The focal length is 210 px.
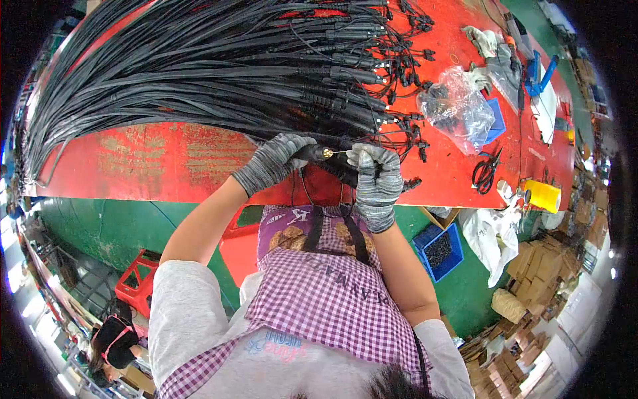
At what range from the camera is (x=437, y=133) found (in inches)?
19.92

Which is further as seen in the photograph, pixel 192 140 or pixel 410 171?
pixel 410 171

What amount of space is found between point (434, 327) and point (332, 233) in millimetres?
270

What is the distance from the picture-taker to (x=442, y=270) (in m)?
1.319

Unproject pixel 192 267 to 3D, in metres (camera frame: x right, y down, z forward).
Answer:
(-0.177, 0.094, 0.250)

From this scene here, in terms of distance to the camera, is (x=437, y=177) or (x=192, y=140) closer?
(x=192, y=140)

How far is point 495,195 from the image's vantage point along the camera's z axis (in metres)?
0.555

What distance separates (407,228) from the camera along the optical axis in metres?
1.351

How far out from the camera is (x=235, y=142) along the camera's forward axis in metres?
0.482

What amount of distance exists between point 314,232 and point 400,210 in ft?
3.591

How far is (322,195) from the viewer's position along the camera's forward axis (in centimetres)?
53.9

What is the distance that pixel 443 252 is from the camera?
137.2cm

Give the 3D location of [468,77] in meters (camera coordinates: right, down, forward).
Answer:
(0.506, -0.412, 0.425)

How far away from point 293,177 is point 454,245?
1.466m

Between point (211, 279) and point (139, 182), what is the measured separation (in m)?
0.514

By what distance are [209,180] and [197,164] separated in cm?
5.9

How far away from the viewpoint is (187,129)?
461 mm

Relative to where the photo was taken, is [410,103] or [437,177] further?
[437,177]

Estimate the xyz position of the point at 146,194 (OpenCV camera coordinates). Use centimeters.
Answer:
(-54.5, -2.9, 50.4)

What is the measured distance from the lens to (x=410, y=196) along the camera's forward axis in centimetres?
56.5

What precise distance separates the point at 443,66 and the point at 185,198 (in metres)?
0.915
